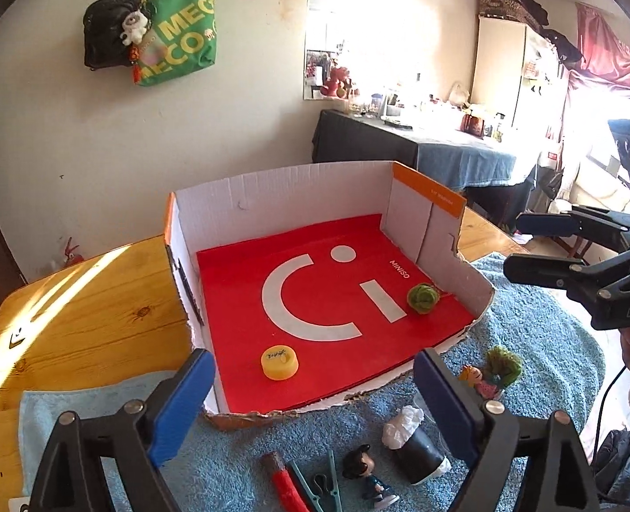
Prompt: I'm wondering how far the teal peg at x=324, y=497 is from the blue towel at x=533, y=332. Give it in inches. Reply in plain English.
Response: As the crow flies, the blue towel at x=533, y=332 to the teal peg at x=324, y=497 is 11.7 inches.

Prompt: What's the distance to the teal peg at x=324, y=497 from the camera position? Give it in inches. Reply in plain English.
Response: The range from the camera to the teal peg at x=324, y=497 is 5.0 inches.

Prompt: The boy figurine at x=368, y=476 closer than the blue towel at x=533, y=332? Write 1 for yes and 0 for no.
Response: 1

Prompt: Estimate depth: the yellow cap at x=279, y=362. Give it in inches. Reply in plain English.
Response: The distance between the lens and the yellow cap at x=279, y=362 is 7.9 inches.

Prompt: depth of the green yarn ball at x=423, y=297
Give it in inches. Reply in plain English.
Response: The camera's distance to the green yarn ball at x=423, y=297 comes out to 9.8 inches.

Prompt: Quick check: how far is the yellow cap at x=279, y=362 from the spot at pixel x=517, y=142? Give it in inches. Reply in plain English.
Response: The straight-line distance between the yellow cap at x=279, y=362 and the spot at pixel x=517, y=142 is 68.0 inches.

